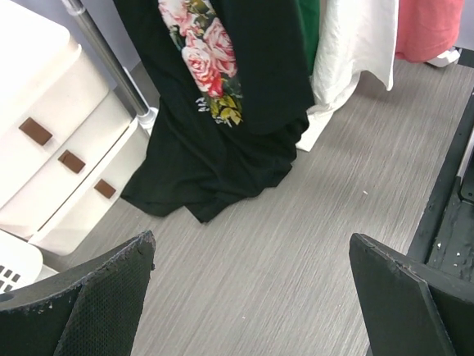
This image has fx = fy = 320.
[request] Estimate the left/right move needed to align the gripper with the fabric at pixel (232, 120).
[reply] left 43 mm
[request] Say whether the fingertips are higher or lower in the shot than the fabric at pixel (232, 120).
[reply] lower
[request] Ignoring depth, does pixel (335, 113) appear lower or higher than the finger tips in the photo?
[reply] higher
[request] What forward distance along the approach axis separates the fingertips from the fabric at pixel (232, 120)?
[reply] 349 mm
